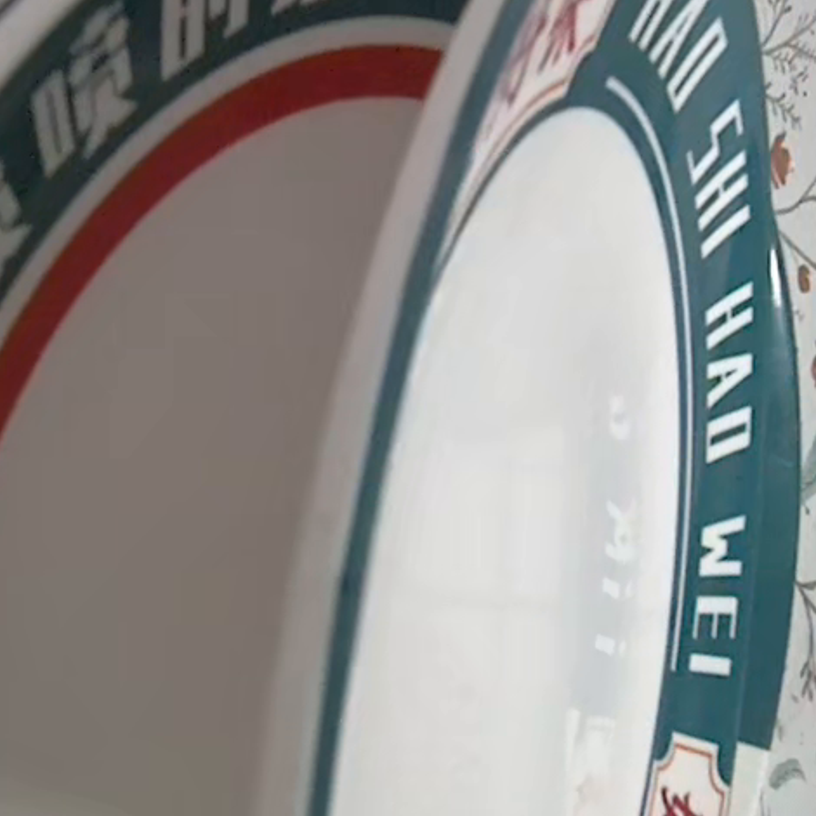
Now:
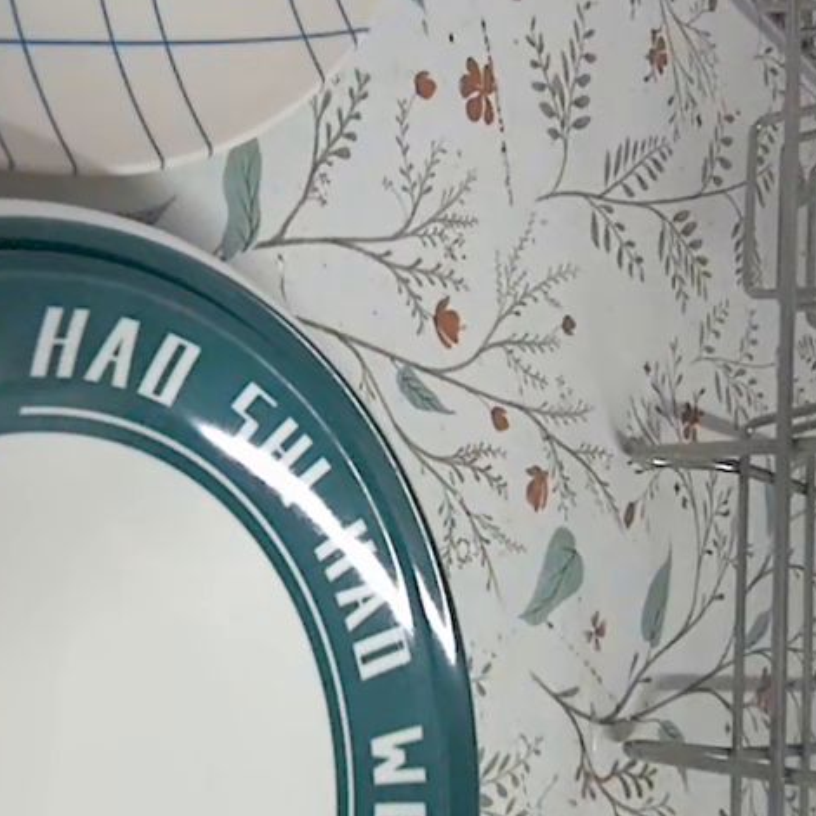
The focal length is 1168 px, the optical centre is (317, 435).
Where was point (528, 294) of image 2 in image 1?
out of view
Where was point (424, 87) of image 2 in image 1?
out of view
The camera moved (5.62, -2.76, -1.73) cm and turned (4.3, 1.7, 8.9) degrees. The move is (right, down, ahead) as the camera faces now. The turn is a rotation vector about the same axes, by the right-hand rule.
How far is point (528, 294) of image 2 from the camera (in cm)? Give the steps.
Match in image 1: out of view, so can't triangulate
Depth ≈ 31.7 cm
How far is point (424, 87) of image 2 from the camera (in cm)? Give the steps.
Match in image 1: out of view, so can't triangulate
Depth ≈ 28.6 cm
